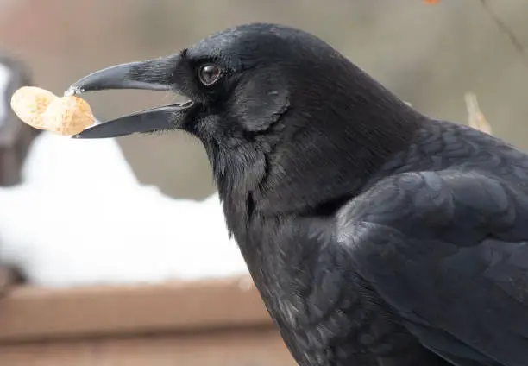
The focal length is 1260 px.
(1) What's the range from the camera to the peanut located at x=52, y=110?
Solution: 20.4 inches
(2) What distance separates the peanut located at x=52, y=110 from the point at x=413, y=255?
Solution: 6.3 inches
(3) How much is the distance from the point at x=182, y=101 to the point at x=436, y=129?
Solution: 4.1 inches
(4) Can you tell how far the point at x=79, y=112 is from the camera?
Solution: 20.5 inches
